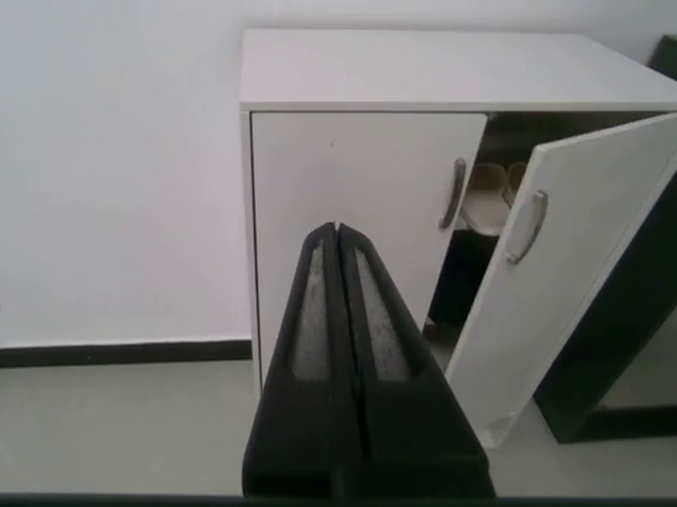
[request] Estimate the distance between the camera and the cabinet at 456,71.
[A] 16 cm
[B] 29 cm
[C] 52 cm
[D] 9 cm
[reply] [C] 52 cm
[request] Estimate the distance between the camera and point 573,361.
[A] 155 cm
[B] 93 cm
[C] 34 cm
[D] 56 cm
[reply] [B] 93 cm
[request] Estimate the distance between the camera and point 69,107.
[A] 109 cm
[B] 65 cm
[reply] [B] 65 cm
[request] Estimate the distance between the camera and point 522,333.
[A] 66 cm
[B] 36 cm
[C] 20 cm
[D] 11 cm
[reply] [A] 66 cm
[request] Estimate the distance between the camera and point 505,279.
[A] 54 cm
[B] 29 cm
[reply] [A] 54 cm
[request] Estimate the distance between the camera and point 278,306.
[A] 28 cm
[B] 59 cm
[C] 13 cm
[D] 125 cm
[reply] [B] 59 cm
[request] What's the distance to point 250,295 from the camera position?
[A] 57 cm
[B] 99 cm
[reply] [A] 57 cm
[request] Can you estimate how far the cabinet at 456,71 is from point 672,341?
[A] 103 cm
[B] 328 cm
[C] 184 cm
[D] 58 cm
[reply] [D] 58 cm
